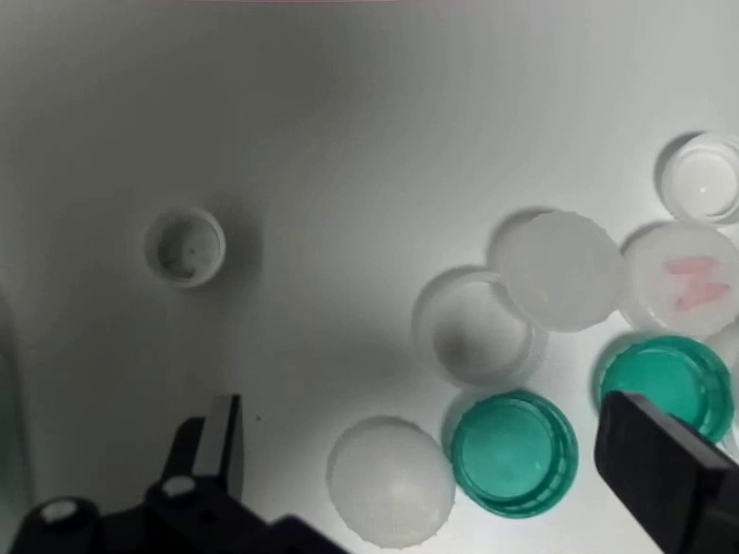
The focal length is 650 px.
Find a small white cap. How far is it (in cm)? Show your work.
Pixel: (687, 291)
Opposite edges: (677, 333), (692, 227)
Apparent size = sqrt((692 - 677)^2 + (333 - 227)^2) = 107 px
Real size: about 3.6 cm
Depth = focal length * real size / apparent size = 650 * 3.6 / 107 = 21.9 cm
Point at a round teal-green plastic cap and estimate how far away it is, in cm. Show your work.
Pixel: (513, 436)
Opposite edges: (454, 471), (575, 439)
Apparent size = sqrt((575 - 454)^2 + (471 - 439)^2) = 125 px
Real size: about 4.2 cm
Depth = focal length * real size / apparent size = 650 * 4.2 / 125 = 21.8 cm
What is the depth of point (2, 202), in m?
0.224
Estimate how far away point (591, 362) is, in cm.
22.2
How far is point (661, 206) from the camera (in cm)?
22.5
